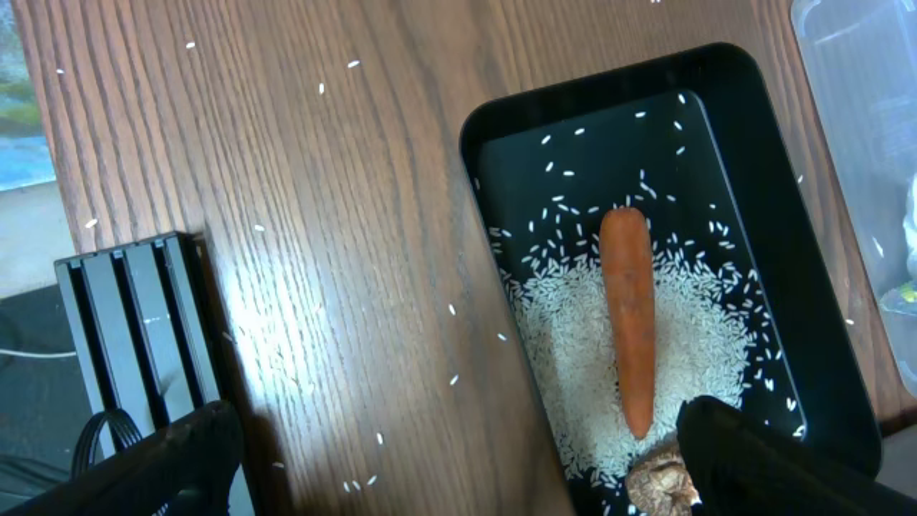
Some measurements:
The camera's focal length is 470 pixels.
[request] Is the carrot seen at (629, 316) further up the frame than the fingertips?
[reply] Yes.
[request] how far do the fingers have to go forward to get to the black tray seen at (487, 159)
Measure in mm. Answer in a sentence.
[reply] Ignoring sideways offset, the black tray seen at (487, 159) is ahead of the fingertips along the approach axis by 207 millimetres.
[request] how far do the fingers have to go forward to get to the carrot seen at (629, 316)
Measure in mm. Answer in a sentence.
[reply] Ignoring sideways offset, the carrot seen at (629, 316) is ahead of the fingertips along the approach axis by 154 millimetres.
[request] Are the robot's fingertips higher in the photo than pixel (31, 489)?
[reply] Yes.
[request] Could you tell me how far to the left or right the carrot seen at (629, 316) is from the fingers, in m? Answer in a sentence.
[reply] The horizontal offset in the image from the tool tip to the carrot seen at (629, 316) is 0.097 metres right.
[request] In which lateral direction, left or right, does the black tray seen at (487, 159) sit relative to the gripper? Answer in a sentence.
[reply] Horizontally, the black tray seen at (487, 159) is offset from the gripper to the right.
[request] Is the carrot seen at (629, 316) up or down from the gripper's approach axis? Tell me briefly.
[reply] It's down in the gripper's frame.
